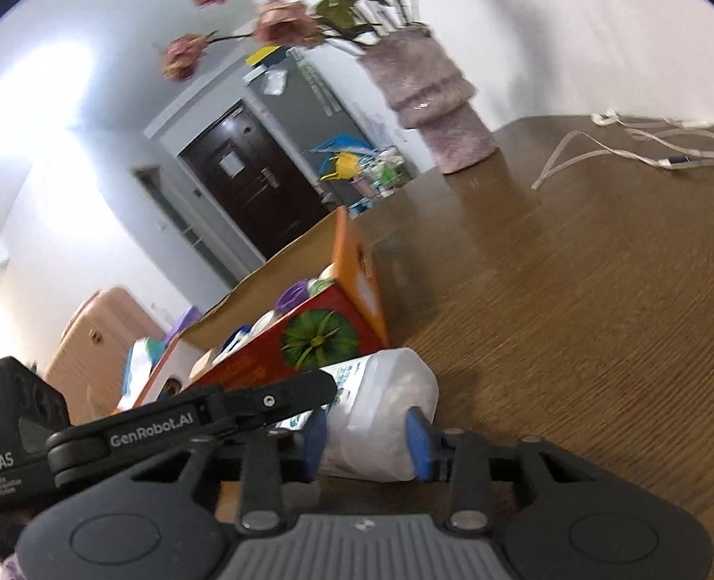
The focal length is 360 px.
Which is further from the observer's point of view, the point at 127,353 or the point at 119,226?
the point at 119,226

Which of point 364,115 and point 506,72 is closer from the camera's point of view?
point 506,72

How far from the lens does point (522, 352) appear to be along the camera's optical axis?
0.589 feet

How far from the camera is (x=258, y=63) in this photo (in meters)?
2.600

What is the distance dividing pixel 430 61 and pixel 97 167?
3286 millimetres

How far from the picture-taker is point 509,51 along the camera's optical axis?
48.4 cm

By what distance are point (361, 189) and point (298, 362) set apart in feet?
8.468

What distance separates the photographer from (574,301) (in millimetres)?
180

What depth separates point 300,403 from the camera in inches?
5.70

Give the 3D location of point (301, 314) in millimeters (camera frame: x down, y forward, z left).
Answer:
(16, 236, 37)

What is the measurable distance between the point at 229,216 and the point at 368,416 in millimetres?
4949

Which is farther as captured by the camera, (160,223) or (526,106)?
(160,223)

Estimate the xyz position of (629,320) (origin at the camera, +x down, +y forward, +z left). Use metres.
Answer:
(0.011, 0.144, -0.141)

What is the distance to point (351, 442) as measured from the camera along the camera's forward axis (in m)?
0.126

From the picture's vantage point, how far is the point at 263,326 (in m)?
0.435

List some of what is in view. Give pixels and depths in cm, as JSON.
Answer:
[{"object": "box", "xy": [318, 341], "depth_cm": 24.6}, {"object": "beige suitcase", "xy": [98, 341], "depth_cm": 55.4}]

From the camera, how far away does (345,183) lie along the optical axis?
2966 mm

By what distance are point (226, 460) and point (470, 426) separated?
0.125 metres
